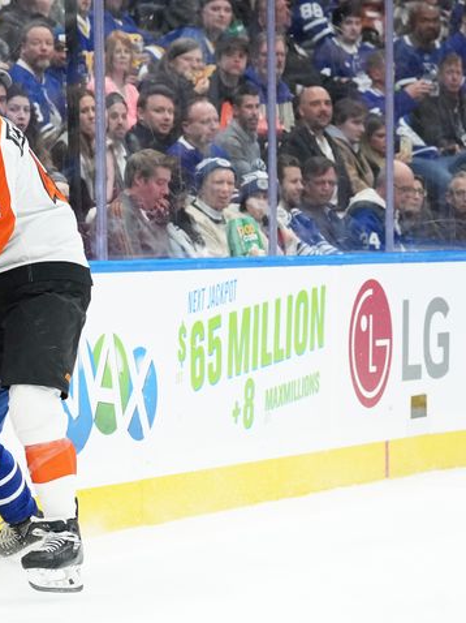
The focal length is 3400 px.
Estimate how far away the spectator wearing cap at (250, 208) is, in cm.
1249.2
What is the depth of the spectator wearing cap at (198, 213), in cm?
1209.4
